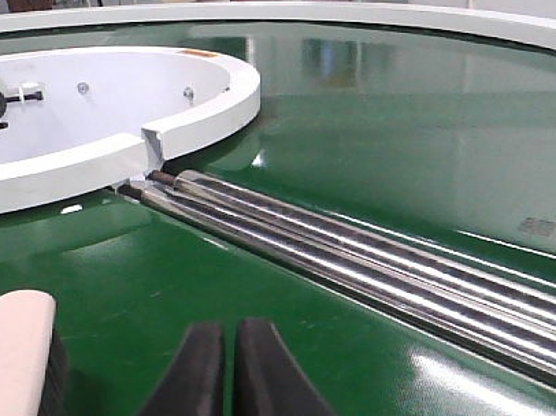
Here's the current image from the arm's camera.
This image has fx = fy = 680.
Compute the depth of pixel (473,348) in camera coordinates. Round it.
about 41 centimetres
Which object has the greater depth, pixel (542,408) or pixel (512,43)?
pixel (512,43)
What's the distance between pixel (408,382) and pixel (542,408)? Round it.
about 7 centimetres
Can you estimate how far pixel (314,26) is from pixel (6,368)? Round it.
about 126 centimetres
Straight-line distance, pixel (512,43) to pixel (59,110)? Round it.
about 78 centimetres
